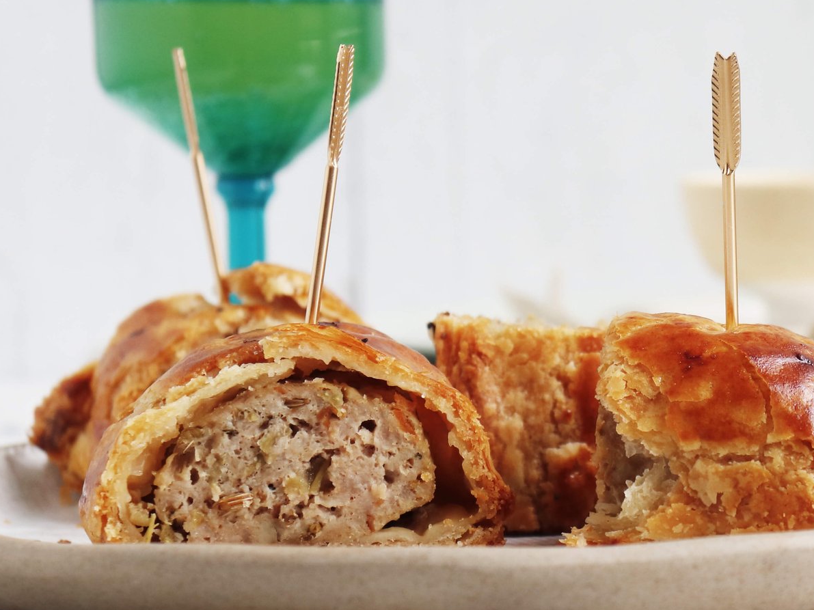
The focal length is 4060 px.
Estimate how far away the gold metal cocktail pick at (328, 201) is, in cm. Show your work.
Edges: (348, 43), (312, 324)
True size ≈ 6.3 cm
Apparent size = √((348 - 312)² + (324 - 43)²) = 283 px
Distance = focal length · true size / apparent size = 4060 · 6.3 / 283 = 90.4 cm
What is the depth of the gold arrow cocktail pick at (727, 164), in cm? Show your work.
Edges: (725, 56), (725, 325)
True size ≈ 6.0 cm
Apparent size = 325 - 56 = 269 px
Distance = focal length · true size / apparent size = 4060 · 6.0 / 269 = 90.6 cm
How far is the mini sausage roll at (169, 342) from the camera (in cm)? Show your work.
Edges: (52, 462), (300, 271)
True size ≈ 7.5 cm
Apparent size = √((300 - 52)² + (462 - 271)²) = 313 px
Distance = focal length · true size / apparent size = 4060 · 7.5 / 313 = 97.3 cm
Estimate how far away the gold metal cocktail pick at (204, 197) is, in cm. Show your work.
Edges: (176, 47), (223, 305)
True size ≈ 6.4 cm
Apparent size = √((223 - 176)² + (305 - 47)²) = 262 px
Distance = focal length · true size / apparent size = 4060 · 6.4 / 262 = 99.2 cm
